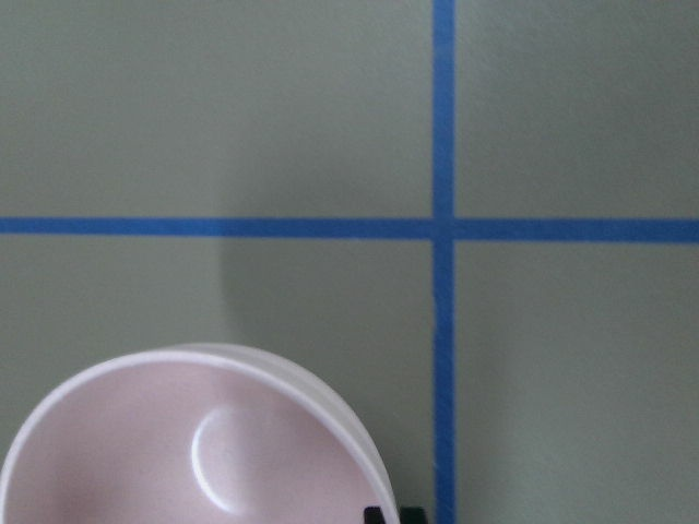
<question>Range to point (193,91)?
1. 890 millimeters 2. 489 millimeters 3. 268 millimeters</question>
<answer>3.</answer>
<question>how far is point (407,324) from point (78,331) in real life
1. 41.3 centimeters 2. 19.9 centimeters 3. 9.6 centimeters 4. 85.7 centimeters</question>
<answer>2.</answer>
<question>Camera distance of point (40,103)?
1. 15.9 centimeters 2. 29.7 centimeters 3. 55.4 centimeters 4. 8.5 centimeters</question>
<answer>2.</answer>
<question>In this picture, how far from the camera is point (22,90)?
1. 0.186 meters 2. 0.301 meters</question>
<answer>2.</answer>
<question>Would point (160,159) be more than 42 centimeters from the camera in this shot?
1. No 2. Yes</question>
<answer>1.</answer>
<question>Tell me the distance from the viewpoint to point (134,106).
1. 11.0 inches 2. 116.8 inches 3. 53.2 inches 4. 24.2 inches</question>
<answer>1.</answer>
